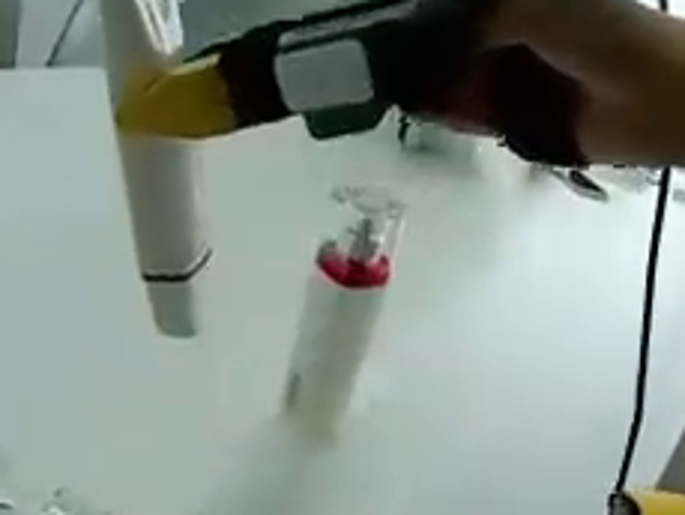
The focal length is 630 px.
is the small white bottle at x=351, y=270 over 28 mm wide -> Yes
